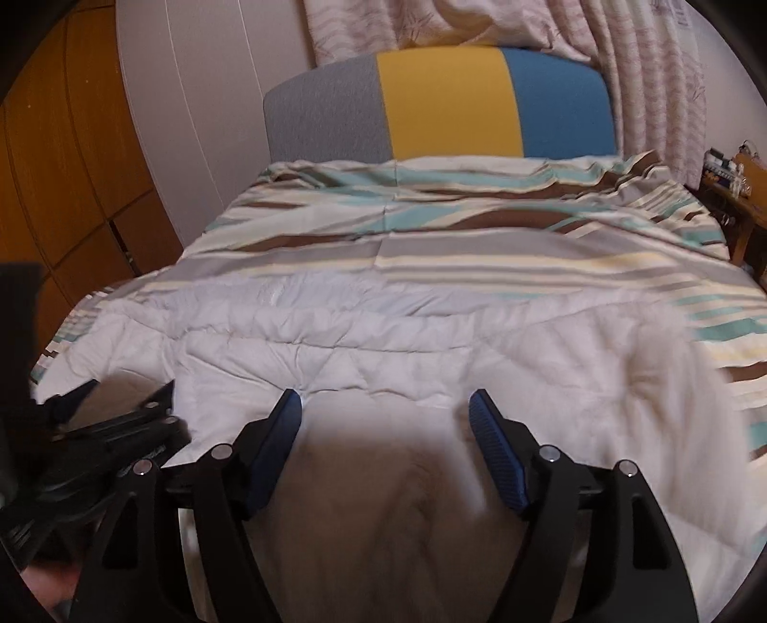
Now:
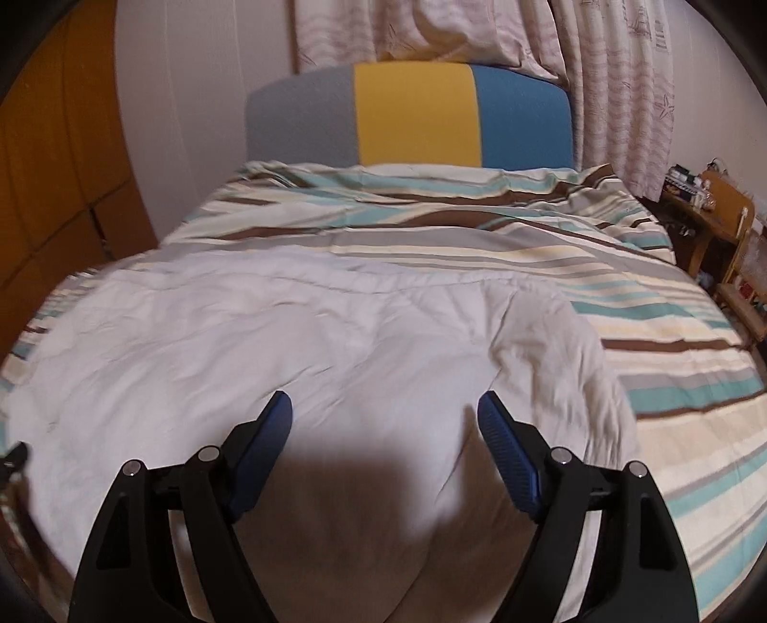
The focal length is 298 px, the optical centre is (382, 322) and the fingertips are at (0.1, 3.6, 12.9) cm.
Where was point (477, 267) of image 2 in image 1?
[559, 283]
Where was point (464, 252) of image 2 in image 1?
[537, 262]
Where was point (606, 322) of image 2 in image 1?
[707, 347]
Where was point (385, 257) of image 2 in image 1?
[444, 272]
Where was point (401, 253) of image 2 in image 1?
[464, 266]
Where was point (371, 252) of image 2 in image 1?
[425, 265]
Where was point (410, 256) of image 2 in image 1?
[475, 270]
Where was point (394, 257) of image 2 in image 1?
[455, 271]
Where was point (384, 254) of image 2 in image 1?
[441, 267]
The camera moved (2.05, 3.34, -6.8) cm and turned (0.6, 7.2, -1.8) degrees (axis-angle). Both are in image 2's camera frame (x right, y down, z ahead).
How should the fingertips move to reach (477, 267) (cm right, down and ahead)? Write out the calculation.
Same point in image 1: (559, 283)
Lens distortion: too large to triangulate
Depth by eye ≈ 32.5 cm
Right of the camera ≈ 10.9 cm
Down from the camera ≈ -6.3 cm
Offset = (right, down, depth) − fingertips = (10.9, -6.3, 32.5) − (0.1, 3.6, 12.9) = (10.8, -9.9, 19.6) cm
Between the fingers? no
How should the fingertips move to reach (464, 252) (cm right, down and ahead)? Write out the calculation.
Same point in image 1: (537, 262)
Lens distortion: too large to triangulate
Depth by eye ≈ 34.3 cm
Right of the camera ≈ 9.9 cm
Down from the camera ≈ -8.4 cm
Offset = (right, down, depth) − fingertips = (9.9, -8.4, 34.3) − (0.1, 3.6, 12.9) = (9.8, -12.0, 21.4) cm
Between the fingers? no
